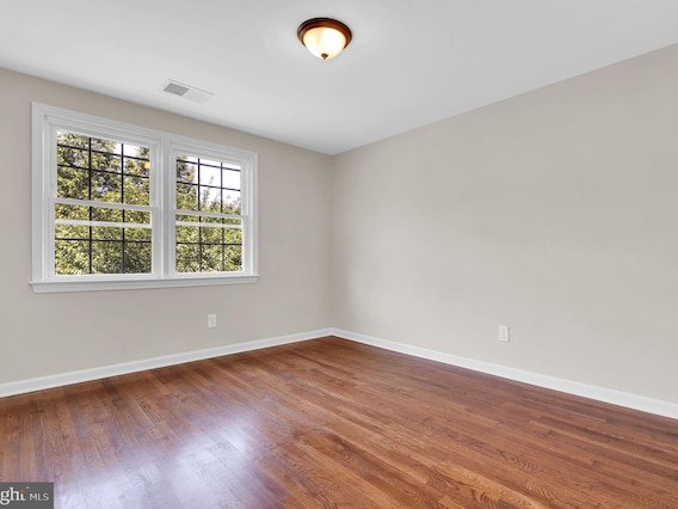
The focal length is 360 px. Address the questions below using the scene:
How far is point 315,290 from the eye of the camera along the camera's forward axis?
4.95m

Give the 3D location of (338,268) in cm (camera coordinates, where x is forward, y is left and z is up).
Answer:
(501, 0, -19)

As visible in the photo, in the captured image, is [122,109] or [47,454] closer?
[47,454]

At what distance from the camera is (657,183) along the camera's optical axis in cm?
243

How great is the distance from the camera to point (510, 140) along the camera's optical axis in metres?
3.22

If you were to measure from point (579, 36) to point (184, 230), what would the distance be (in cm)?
379

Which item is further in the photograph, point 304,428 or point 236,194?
point 236,194

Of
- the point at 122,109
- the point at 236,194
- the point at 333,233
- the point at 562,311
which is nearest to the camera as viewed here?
the point at 562,311

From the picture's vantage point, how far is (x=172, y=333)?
3711 millimetres

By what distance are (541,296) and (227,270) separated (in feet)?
10.8

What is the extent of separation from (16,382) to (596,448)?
4118 millimetres

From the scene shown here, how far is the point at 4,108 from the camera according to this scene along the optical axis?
291 centimetres

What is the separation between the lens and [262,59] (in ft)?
8.79

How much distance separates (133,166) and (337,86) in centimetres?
212

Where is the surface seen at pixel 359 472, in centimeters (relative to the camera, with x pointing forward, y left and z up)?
(181, -11, -111)

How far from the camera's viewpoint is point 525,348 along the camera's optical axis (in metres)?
3.08

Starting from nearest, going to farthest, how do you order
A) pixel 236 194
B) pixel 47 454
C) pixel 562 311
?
pixel 47 454, pixel 562 311, pixel 236 194

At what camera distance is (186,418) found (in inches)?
97.1

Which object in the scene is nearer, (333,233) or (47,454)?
(47,454)

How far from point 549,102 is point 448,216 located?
1.34m

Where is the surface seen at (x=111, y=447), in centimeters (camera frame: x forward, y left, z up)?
(210, 130, -111)

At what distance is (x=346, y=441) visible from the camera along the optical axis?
6.98ft

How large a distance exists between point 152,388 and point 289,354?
145cm
